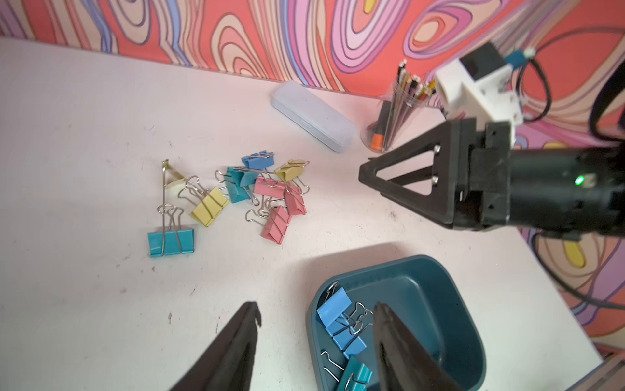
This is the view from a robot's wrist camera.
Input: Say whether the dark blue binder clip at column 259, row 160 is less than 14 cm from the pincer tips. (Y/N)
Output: N
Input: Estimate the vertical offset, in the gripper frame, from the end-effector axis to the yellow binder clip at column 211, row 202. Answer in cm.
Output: down: 7.6 cm
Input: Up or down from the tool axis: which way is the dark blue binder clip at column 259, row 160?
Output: down
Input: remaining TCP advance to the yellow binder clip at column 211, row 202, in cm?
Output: 22.9 cm
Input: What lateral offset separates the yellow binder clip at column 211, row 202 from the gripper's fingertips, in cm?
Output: left: 15.5 cm
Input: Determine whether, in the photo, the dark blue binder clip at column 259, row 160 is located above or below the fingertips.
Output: above
